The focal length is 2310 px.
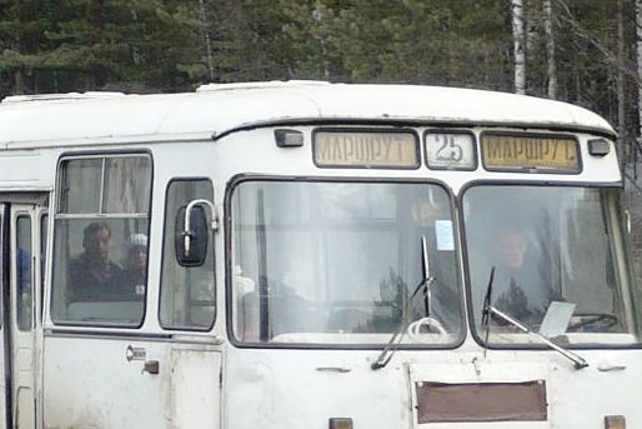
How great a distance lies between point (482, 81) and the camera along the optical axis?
50.4 meters

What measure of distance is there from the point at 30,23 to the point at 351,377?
158 ft

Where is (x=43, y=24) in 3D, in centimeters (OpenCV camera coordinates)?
(-692, -472, 5773)

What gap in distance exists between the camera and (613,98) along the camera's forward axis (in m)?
63.0

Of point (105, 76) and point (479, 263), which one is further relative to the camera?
point (105, 76)

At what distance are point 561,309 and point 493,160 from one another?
2.64 feet

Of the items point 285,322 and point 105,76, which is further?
point 105,76

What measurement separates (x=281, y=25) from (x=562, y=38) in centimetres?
758

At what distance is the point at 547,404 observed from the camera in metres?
11.0

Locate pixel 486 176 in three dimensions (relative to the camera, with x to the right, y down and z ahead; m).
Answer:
(0.81, -0.18, 11.32)

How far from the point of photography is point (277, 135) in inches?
431

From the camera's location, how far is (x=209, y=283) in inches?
430

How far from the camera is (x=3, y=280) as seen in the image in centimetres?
1260

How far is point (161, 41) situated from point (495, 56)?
10.0 metres

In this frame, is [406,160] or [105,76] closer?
[406,160]

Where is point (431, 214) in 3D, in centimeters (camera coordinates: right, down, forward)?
(53, 0, 1110)

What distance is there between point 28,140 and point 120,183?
0.94 meters

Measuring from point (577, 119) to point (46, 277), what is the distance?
292 cm

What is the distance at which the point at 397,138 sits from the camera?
11153mm

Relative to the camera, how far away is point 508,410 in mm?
10908

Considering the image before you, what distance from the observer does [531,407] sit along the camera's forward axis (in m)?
11.0
